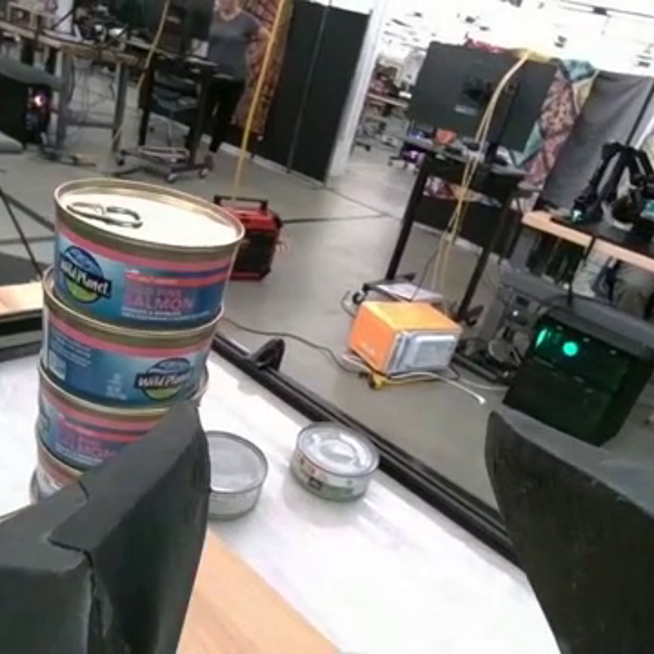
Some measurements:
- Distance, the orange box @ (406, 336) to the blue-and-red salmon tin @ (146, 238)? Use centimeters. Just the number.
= 253.4
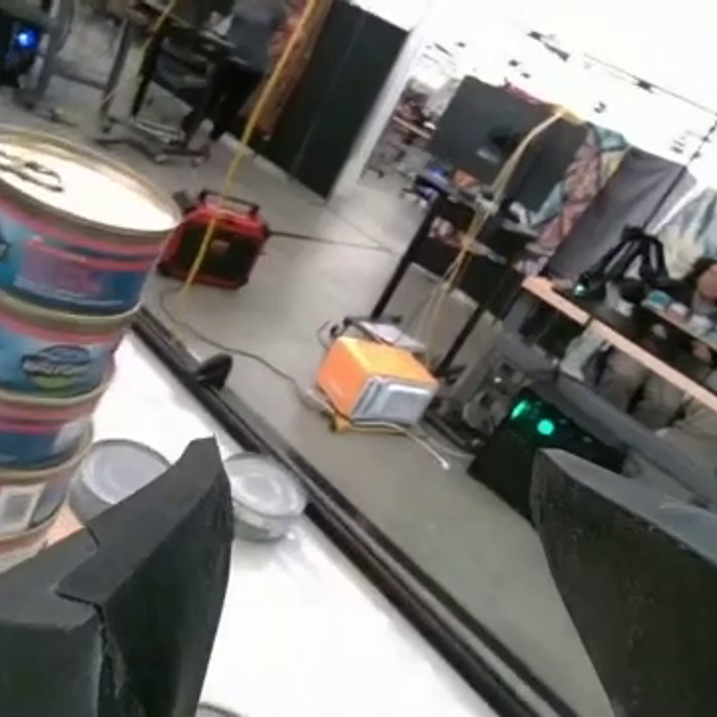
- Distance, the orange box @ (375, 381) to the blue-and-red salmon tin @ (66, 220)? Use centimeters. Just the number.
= 252.1
